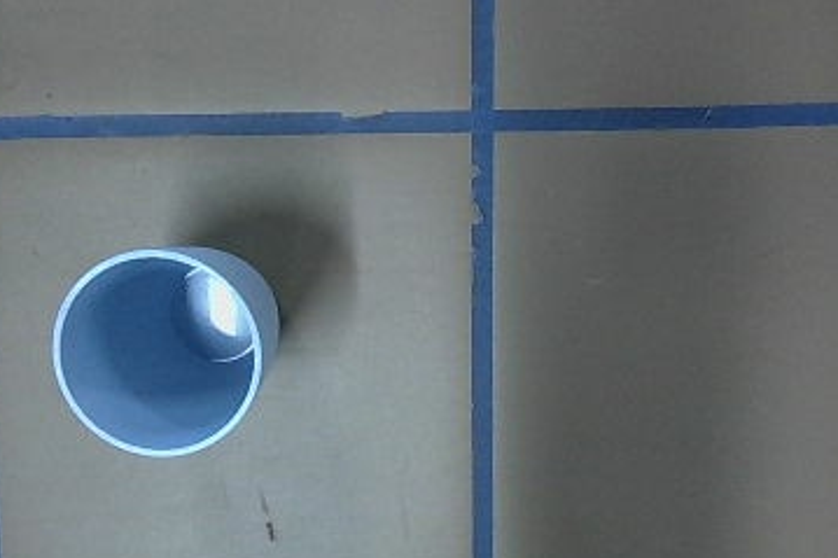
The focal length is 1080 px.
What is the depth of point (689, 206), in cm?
48.9
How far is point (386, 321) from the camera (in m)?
0.503
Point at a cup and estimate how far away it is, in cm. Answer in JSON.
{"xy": [166, 332], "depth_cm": 49.9}
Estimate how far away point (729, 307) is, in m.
0.496
